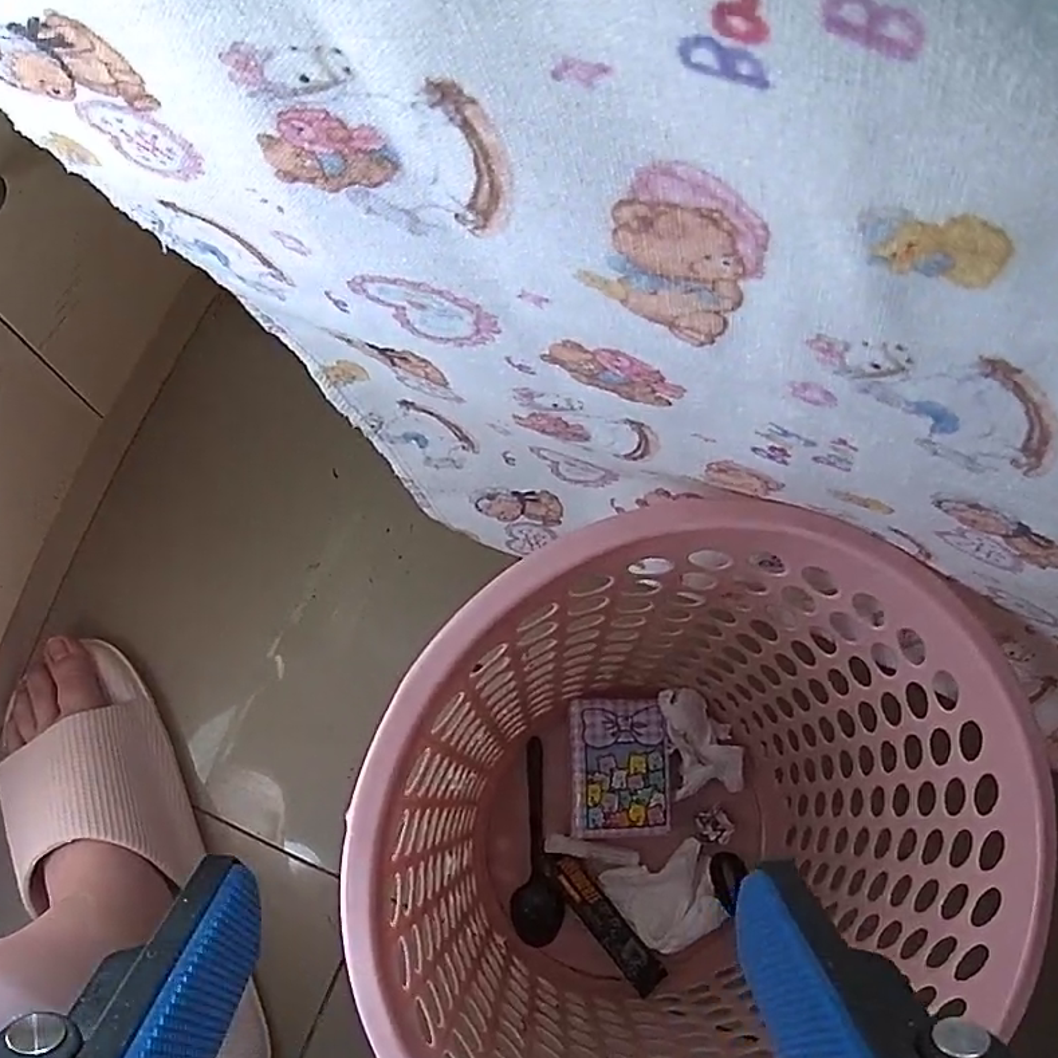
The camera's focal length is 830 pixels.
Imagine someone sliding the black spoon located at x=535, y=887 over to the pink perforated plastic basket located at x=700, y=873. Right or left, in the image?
right
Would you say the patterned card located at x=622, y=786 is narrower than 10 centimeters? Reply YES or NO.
YES
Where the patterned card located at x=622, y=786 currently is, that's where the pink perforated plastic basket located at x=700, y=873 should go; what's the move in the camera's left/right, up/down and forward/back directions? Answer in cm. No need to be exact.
5 centimeters left / 5 centimeters up / 1 centimeter back
